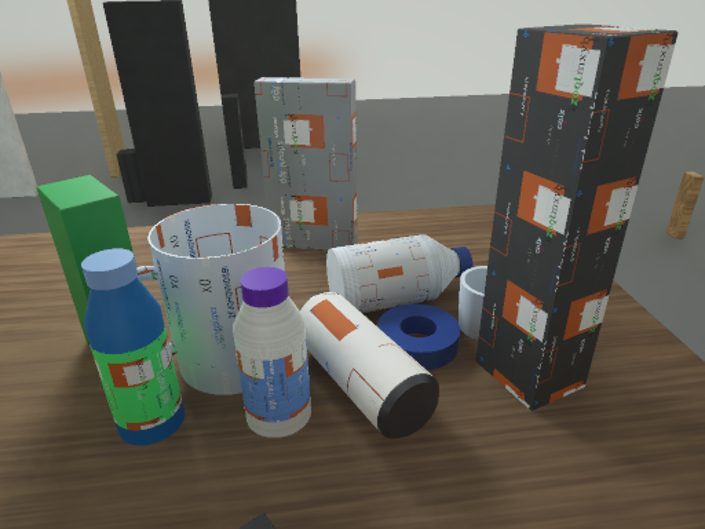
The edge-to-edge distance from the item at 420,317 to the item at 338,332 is 0.01 metres.
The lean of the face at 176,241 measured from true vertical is 1°.
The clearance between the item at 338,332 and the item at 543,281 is 0.07 metres.
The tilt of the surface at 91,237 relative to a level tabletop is 90°.
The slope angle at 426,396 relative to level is 90°.
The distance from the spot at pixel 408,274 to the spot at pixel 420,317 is 0.04 metres.
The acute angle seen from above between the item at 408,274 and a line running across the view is 17°.
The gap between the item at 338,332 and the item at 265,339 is 0.02 metres.
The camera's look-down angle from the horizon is 29°.
